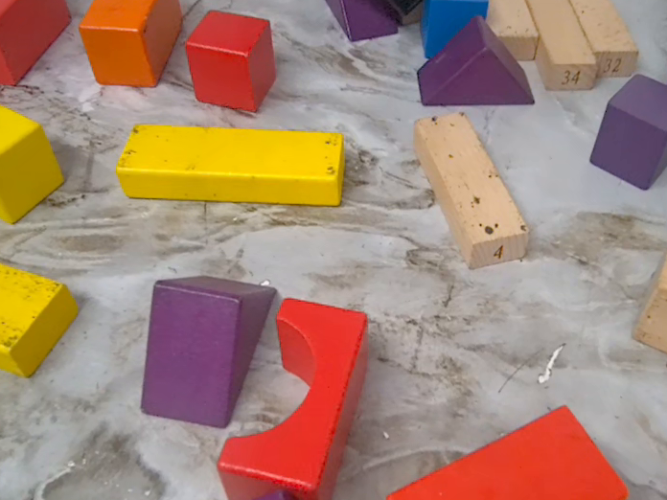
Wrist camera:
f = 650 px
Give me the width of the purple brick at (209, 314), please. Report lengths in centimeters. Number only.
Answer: 3
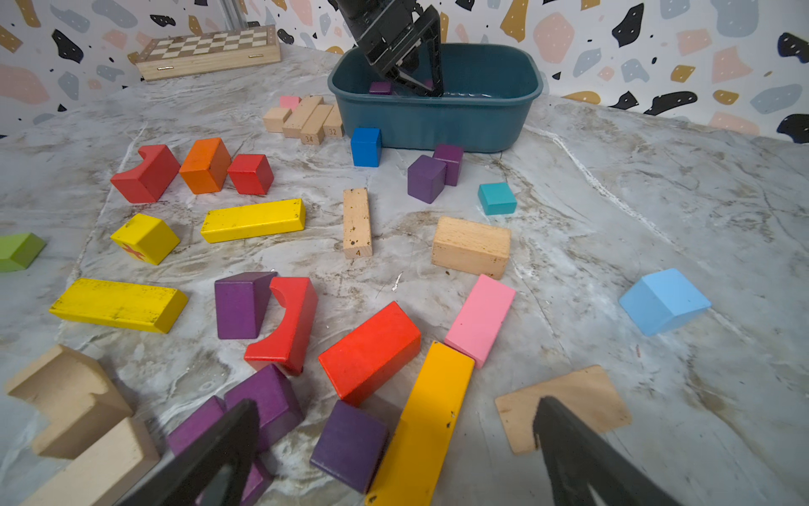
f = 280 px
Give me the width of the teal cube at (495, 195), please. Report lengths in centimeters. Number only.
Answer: 3
